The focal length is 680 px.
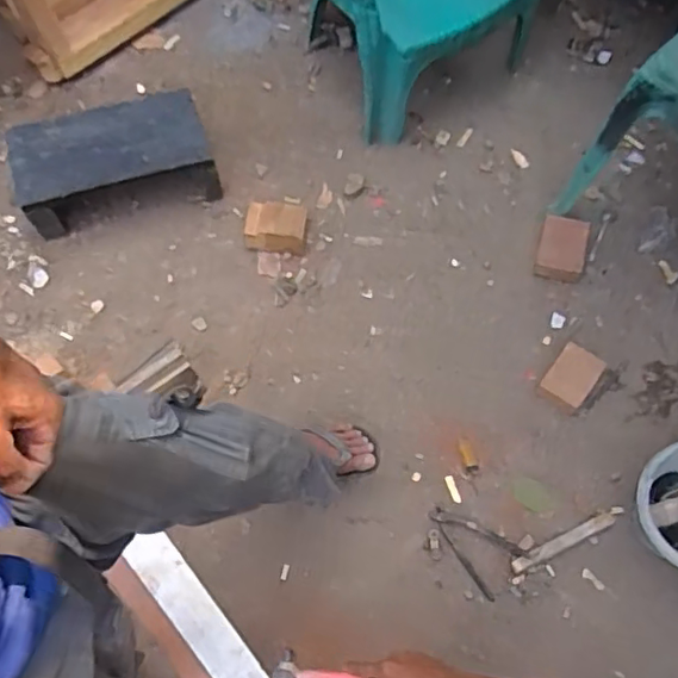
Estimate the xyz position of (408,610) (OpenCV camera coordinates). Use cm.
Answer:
(13.7, 53.2, 122.8)

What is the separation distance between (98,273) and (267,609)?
0.805 meters

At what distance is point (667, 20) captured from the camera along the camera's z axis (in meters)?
1.637

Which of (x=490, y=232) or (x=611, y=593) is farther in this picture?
(x=490, y=232)

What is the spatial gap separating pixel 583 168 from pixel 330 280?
1.858 ft

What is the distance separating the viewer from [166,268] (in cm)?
153.5

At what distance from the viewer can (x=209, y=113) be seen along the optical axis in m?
1.684

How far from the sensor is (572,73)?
5.597 feet

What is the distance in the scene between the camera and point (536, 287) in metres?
1.513

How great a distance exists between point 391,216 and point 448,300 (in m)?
0.238

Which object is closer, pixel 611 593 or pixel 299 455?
pixel 299 455

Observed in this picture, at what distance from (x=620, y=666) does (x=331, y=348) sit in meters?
0.852

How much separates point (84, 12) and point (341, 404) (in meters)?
1.102

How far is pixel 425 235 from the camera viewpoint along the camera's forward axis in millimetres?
1578

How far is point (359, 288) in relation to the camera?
1521 millimetres

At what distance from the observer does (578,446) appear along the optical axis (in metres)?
1.354

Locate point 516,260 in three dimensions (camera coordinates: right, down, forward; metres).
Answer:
(0.400, -0.155, 1.534)

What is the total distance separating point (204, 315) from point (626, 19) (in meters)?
1.229

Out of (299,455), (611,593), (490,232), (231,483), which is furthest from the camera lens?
(490,232)

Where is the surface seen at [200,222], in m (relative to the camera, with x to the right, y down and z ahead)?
(-0.299, -0.236, 1.585)

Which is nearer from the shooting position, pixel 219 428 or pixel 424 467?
pixel 219 428

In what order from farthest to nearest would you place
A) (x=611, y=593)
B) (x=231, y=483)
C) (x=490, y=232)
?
(x=490, y=232) > (x=611, y=593) > (x=231, y=483)

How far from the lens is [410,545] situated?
1291 mm
